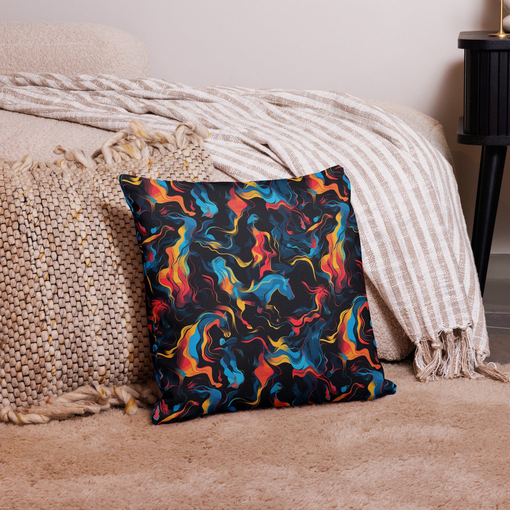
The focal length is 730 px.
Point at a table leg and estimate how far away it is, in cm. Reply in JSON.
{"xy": [486, 206], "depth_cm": 192.5}
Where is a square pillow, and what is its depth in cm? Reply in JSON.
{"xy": [254, 293], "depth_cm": 133.2}
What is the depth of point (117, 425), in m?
1.318
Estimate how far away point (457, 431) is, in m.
1.281
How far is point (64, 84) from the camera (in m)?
2.048
